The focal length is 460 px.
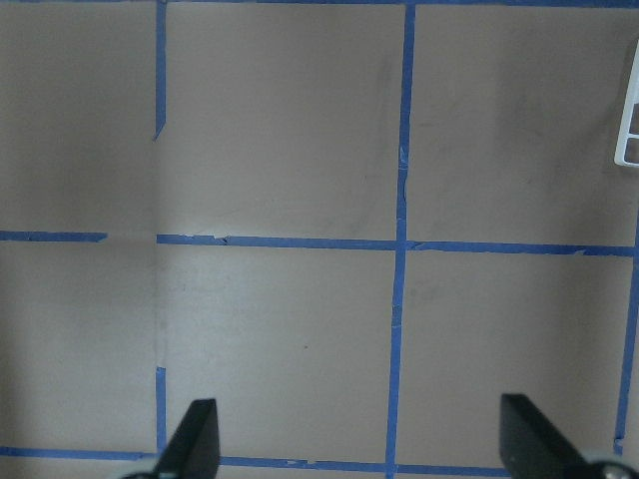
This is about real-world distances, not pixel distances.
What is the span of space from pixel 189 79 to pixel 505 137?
31.7 centimetres

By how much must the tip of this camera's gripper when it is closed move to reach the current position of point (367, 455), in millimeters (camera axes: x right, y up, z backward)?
(37, -171, -331)

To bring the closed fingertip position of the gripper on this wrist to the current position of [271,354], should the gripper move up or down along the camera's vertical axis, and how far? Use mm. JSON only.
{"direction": "down", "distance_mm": 63}

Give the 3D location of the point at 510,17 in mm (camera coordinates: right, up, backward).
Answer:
(181, 213, -443)

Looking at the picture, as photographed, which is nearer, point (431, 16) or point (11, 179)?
point (431, 16)

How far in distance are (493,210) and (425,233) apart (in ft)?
0.231

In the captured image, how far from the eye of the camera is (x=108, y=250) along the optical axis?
48.0 cm

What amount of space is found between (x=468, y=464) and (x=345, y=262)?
0.821 ft

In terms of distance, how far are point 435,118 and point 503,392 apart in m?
0.288

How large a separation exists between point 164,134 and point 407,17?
265 millimetres

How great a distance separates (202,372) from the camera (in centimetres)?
48.9

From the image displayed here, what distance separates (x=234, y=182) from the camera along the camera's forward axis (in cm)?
46.8

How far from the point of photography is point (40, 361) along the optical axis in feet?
1.624

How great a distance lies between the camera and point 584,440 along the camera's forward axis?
480 millimetres

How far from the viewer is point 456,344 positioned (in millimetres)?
476

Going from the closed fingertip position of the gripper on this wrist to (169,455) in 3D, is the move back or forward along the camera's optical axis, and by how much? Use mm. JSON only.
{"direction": "back", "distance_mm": 47}

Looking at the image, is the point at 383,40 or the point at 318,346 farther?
the point at 318,346

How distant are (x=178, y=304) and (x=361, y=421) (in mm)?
228

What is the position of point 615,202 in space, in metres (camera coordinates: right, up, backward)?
(0.290, 0.037, -0.456)

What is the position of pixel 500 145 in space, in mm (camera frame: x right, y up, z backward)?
(175, 93, -455)

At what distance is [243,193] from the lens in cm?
46.9

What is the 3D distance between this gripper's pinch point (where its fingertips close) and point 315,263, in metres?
0.315

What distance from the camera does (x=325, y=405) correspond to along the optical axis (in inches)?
19.21

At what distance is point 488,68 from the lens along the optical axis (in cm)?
44.8

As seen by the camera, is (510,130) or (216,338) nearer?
(510,130)
